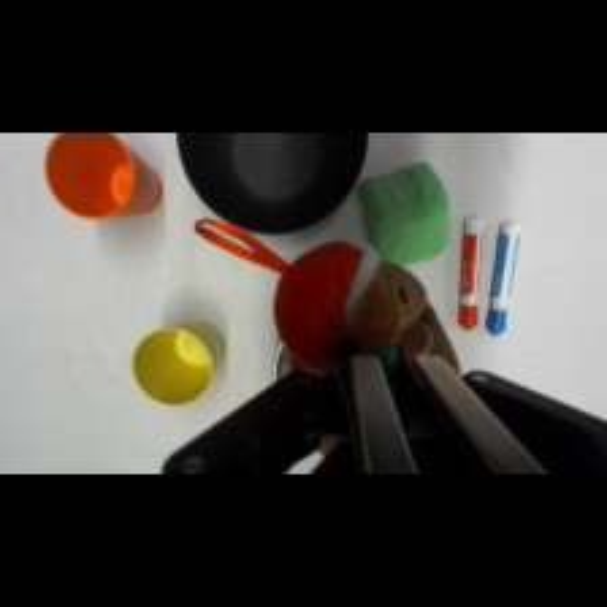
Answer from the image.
Q1. gripper aperture needed for the green block?
A: 5 centimeters
B: 3 centimeters
C: 8 centimeters
A1. C

Q2. What depth does the camera see the yellow cup at pixel [177, 364] at?
A: 66 centimeters
B: 110 centimeters
C: 23 centimeters
D: 39 centimeters
A2. D

Q3. What is the direct line distance between the orange cup at pixel [93, 174] and the yellow cup at pixel [177, 364]?
A: 44 centimeters
B: 22 centimeters
A3. B

